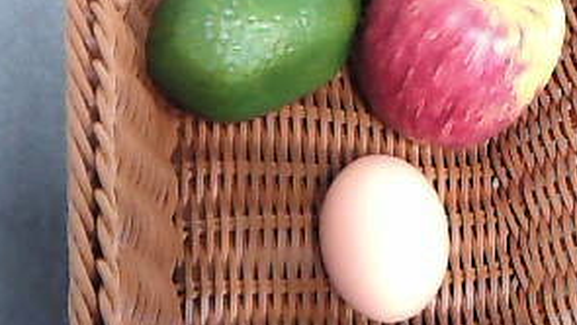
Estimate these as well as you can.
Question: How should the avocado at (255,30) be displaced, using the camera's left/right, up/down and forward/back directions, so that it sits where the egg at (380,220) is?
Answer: Right: 41 millimeters / down: 62 millimeters / forward: 2 millimeters.

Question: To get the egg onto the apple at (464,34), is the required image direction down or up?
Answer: Up.

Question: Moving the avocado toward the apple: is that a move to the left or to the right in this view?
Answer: Right.

